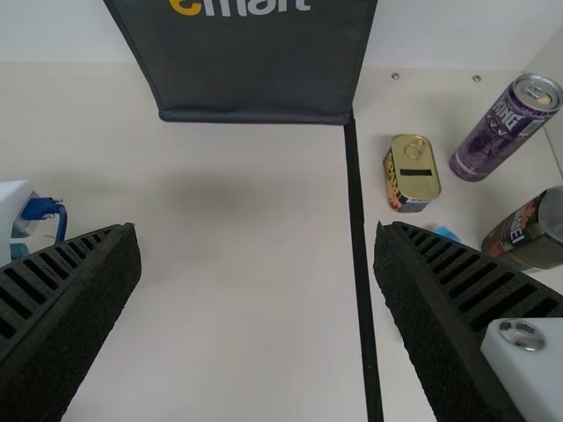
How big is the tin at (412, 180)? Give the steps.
True span ≈ 10.9 cm
Opposite edges: (407, 134), (416, 211)
Apparent span = √((416 - 407)² + (211 - 134)²) = 78 px
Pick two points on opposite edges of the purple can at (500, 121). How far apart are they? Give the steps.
True span ≈ 5.6 cm
Opposite edges: (489, 110), (521, 144)
Apparent span = √((521 - 489)² + (144 - 110)²) = 47 px
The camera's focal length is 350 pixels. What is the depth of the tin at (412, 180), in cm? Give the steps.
Distance = focal length · true span / apparent span = 350 · 10.9 / 78 = 48.9 cm
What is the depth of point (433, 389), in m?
0.075
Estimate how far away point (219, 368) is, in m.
0.395
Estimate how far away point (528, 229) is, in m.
0.364
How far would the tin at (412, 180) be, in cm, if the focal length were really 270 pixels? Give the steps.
Distance = focal length · true span / apparent span = 270 · 10.9 / 78 = 37.7 cm
